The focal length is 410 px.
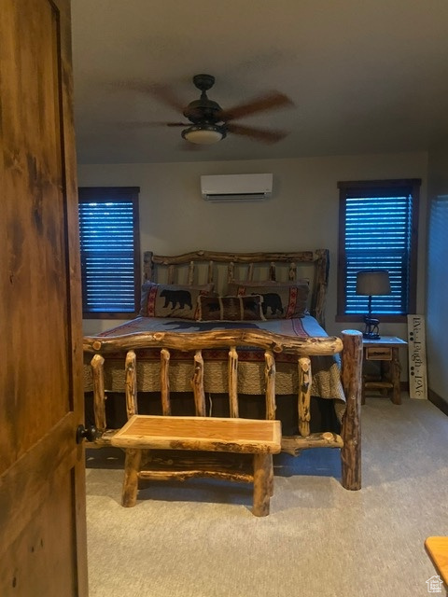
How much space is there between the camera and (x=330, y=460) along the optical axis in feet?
9.39

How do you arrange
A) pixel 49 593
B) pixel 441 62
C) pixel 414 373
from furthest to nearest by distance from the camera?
pixel 414 373, pixel 441 62, pixel 49 593

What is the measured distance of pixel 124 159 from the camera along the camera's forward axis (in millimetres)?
4461

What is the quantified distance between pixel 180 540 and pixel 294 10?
257cm

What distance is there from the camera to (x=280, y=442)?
209 cm

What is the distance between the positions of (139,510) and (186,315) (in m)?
1.99

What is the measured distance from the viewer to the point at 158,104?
2930 mm

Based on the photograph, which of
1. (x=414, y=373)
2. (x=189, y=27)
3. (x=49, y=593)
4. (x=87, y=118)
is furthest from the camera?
(x=414, y=373)

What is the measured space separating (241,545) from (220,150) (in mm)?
3452

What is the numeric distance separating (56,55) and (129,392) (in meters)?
1.85

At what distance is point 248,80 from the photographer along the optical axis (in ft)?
8.42

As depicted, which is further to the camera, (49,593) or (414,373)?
(414,373)

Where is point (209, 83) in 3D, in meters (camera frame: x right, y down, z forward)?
(-0.09, -1.33, 2.53)

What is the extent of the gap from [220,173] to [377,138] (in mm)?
1658

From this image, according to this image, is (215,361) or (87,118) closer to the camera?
(215,361)

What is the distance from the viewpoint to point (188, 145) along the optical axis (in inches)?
157

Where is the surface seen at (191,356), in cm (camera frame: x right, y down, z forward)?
(-20, 36, 250)

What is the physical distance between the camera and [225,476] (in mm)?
2293

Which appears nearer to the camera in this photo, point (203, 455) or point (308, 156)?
point (203, 455)

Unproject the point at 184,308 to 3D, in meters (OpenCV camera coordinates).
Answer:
(-0.39, 0.10, 4.02)

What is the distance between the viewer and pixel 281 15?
1898mm

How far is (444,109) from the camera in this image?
306 centimetres

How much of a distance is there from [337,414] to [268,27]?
2.11 m
